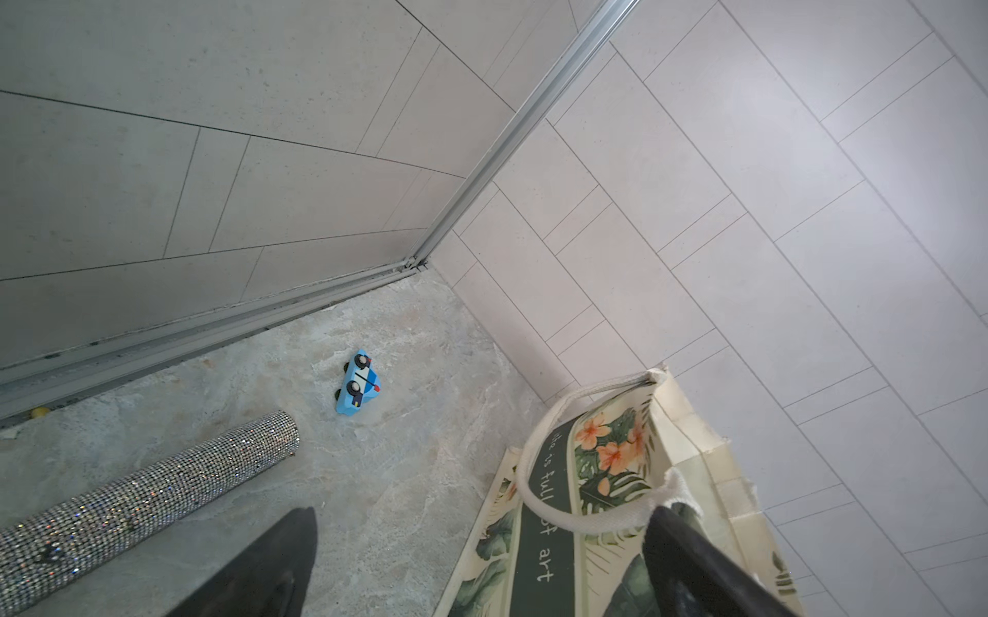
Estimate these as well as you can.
Q: please estimate depth for the cream-white canvas bag @ column 615, row 464
A: 297 mm
Q: Do we move right or left to line up with the cream-white canvas bag @ column 615, row 464?
A: Right
